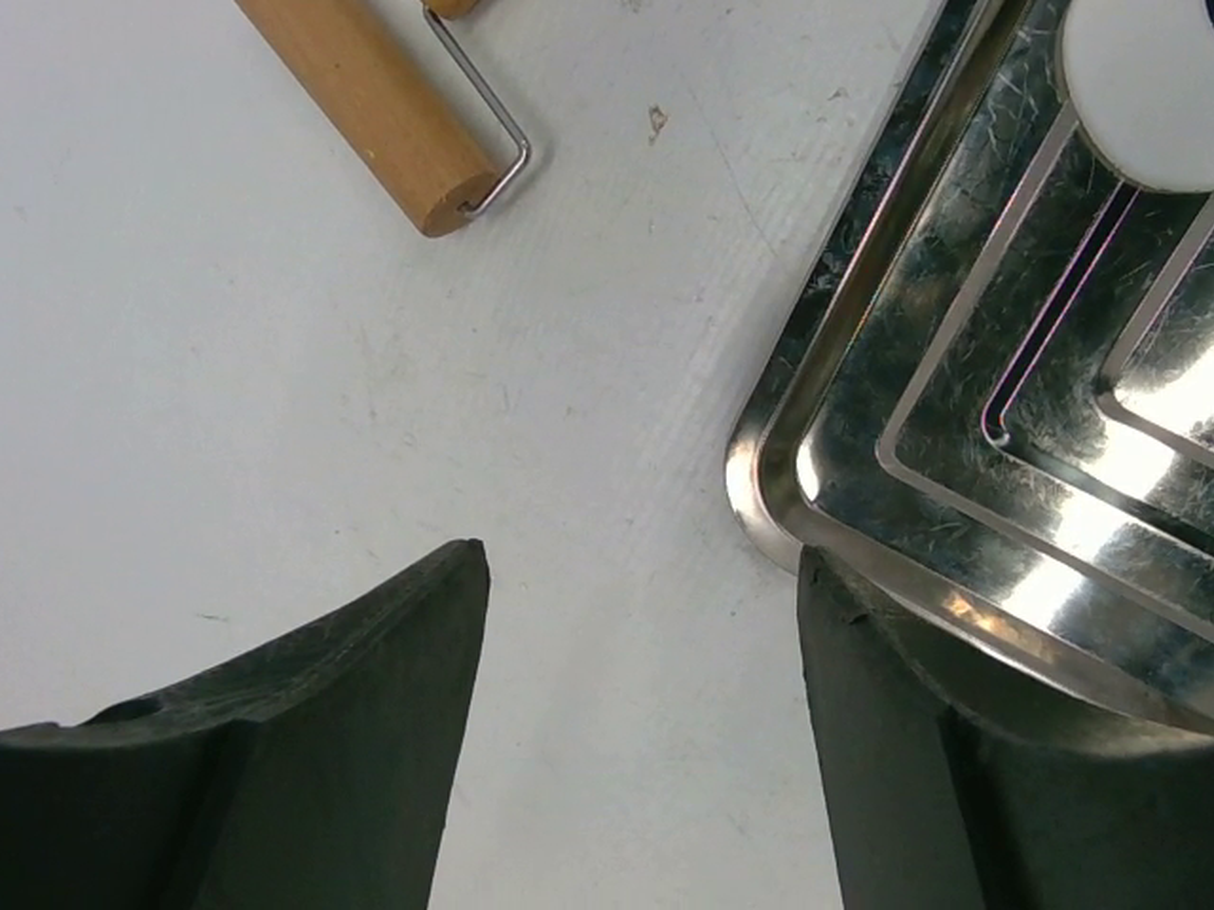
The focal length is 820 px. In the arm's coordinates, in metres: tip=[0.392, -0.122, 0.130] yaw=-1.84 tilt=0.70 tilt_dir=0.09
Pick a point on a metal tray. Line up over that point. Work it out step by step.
Metal tray: pixel (1110, 418)
Spot straight below the gripper: (759, 433)
Offset right in the picture ≈ 0.100 m
Offset up in the picture ≈ 0.011 m
Picture right, in the arm's axes = (cos(yaw), sin(yaw)) = (cos(-1.84), sin(-1.84)) = (-0.266, -0.964)
Picture up, in the arm's axes = (-sin(yaw), cos(yaw)) = (0.964, -0.266)
Move = offset right × picture right + offset up × picture up = 0.100 × (-0.266, -0.964) + 0.011 × (0.964, -0.266) = (-0.016, -0.099) m
Goal = tip + move = (0.392, -0.122) + (-0.016, -0.099) = (0.376, -0.221) m
Distance to move = √((-0.016)² + (-0.099)²) = 0.100 m
Lined up before the move (within 0.02 m)? 0.100 ≥ 0.02, so no
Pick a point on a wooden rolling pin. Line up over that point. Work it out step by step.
Wooden rolling pin: pixel (327, 36)
Spot straight below the gripper: (759, 433)
Offset right in the picture ≈ -0.129 m
Offset up in the picture ≈ 0.117 m
Picture right, in the arm's axes = (cos(yaw), sin(yaw)) = (cos(-1.84), sin(-1.84)) = (-0.266, -0.964)
Picture up, in the arm's axes = (-sin(yaw), cos(yaw)) = (0.964, -0.266)
Move = offset right × picture right + offset up × picture up = -0.129 × (-0.266, -0.964) + 0.117 × (0.964, -0.266) = (0.147, 0.093) m
Goal = tip + move = (0.392, -0.122) + (0.147, 0.093) = (0.539, -0.029) m
Distance to move = √(0.147² + 0.093²) = 0.174 m
Lined up before the move (within 0.02 m)? 0.174 ≥ 0.02, so no
